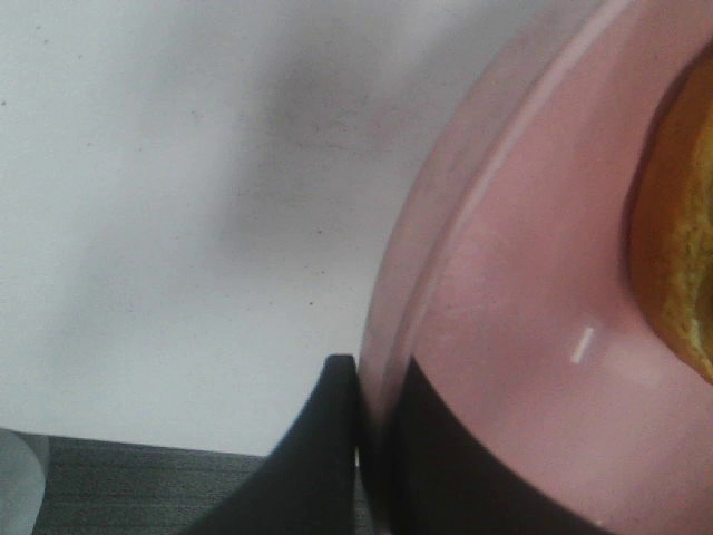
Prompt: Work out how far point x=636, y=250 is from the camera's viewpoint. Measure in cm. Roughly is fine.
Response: Looks like 14 centimetres.

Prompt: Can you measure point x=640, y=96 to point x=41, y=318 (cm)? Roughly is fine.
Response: 17 centimetres

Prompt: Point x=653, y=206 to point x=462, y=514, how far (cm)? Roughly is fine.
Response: Roughly 10 centimetres in a straight line.

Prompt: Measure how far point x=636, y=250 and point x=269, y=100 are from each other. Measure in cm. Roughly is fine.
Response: Best guess: 11 centimetres.

